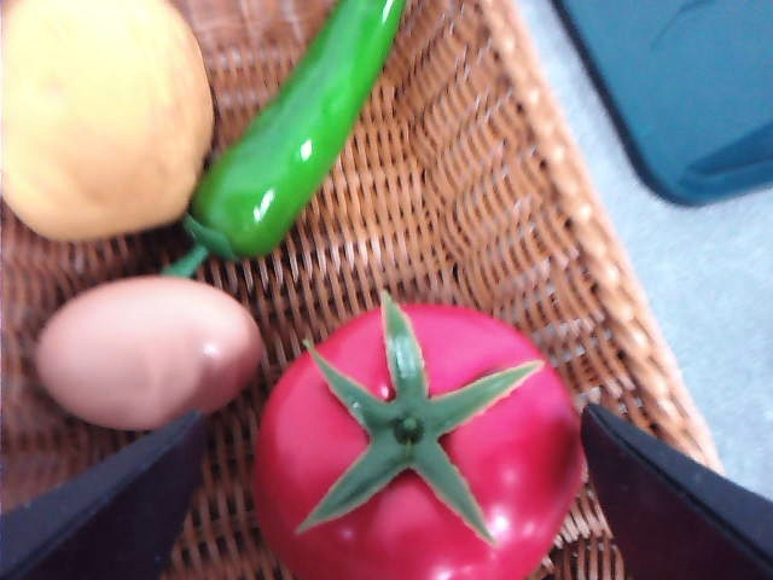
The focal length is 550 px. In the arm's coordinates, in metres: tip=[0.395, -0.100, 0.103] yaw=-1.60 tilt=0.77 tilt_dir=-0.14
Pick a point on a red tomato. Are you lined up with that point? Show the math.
Red tomato: at (516, 453)
Spot straight below the gripper: (400, 422)
Gap right in the picture ≈ 0.025 m
Gap up in the picture ≈ -0.007 m
Picture right, in the arm's axes = (cos(yaw), sin(yaw)) = (cos(-1.60), sin(-1.60)) = (-0.029, -1.000)
Picture up, in the arm's axes = (-sin(yaw), cos(yaw)) = (1.000, -0.029)
Move = gap right · picture right + gap up · picture up = 0.025 · (-0.029, -1.000) + (-0.007) · (1.000, -0.029) = (-0.008, -0.025) m
Target = tip + move = (0.395, -0.100) + (-0.008, -0.025) = (0.387, -0.125) m
Distance to move = √((-0.008)² + (-0.025)²) = 0.026 m
Lined up (within 0.02 m)? 0.026 ≥ 0.02, so no
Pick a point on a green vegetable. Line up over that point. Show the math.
Green vegetable: at (254, 192)
Spot straight below the gripper: (400, 422)
Gap right in the picture ≈ -0.043 m
Gap up in the picture ≈ 0.078 m
Picture right, in the arm's axes = (cos(yaw), sin(yaw)) = (cos(-1.60), sin(-1.60)) = (-0.029, -1.000)
Picture up, in the arm's axes = (-sin(yaw), cos(yaw)) = (1.000, -0.029)
Move = gap right · picture right + gap up · picture up = -0.043 · (-0.029, -1.000) + 0.078 · (1.000, -0.029) = (0.079, 0.041) m
Target = tip + move = (0.395, -0.100) + (0.079, 0.041) = (0.474, -0.059) m
Distance to move = √(0.079² + 0.041²) = 0.089 m
Already lined up (within 0.02 m)? 0.089 ≥ 0.02, so no
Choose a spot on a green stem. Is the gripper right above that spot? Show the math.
Green stem: at (186, 266)
Spot straight below the gripper: (400, 422)
Gap right in the picture ≈ -0.065 m
Gap up in the picture ≈ 0.057 m
Picture right, in the arm's axes = (cos(yaw), sin(yaw)) = (cos(-1.60), sin(-1.60)) = (-0.029, -1.000)
Picture up, in the arm's axes = (-sin(yaw), cos(yaw)) = (1.000, -0.029)
Move = gap right · picture right + gap up · picture up = -0.065 · (-0.029, -1.000) + 0.057 · (1.000, -0.029) = (0.059, 0.063) m
Target = tip + move = (0.395, -0.100) + (0.059, 0.063) = (0.454, -0.037) m
Distance to move = √(0.059² + 0.063²) = 0.086 m
Lined up (within 0.02 m)? 0.086 ≥ 0.02, so no
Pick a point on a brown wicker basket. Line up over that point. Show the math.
Brown wicker basket: at (457, 199)
Spot straight below the gripper: (400, 422)
Gap right in the picture ≈ 0.028 m
Gap up in the picture ≈ 0.091 m
Picture right, in the arm's axes = (cos(yaw), sin(yaw)) = (cos(-1.60), sin(-1.60)) = (-0.029, -1.000)
Picture up, in the arm's axes = (-sin(yaw), cos(yaw)) = (1.000, -0.029)
Move = gap right · picture right + gap up · picture up = 0.028 · (-0.029, -1.000) + 0.091 · (1.000, -0.029) = (0.090, -0.031) m
Target = tip + move = (0.395, -0.100) + (0.090, -0.031) = (0.485, -0.131) m
Distance to move = √(0.090² + (-0.031)²) = 0.095 m
Already lined up (within 0.02 m)? 0.095 ≥ 0.02, so no
